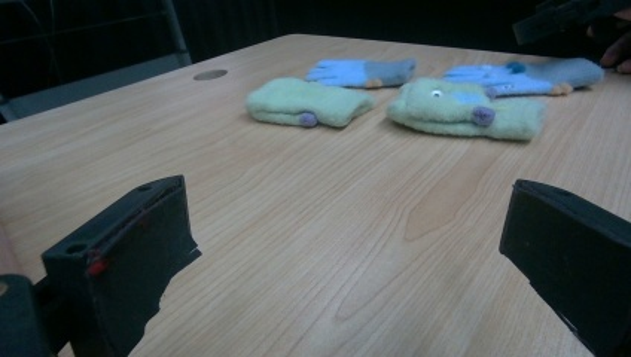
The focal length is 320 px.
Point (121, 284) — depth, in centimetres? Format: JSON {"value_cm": 6.2}
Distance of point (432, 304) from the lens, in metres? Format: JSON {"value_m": 0.142}
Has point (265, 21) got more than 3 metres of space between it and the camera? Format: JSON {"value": false}
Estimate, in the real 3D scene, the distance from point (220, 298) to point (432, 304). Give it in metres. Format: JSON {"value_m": 0.098}
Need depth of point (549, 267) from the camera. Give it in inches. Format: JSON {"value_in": 3.0}
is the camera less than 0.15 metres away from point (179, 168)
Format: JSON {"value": false}
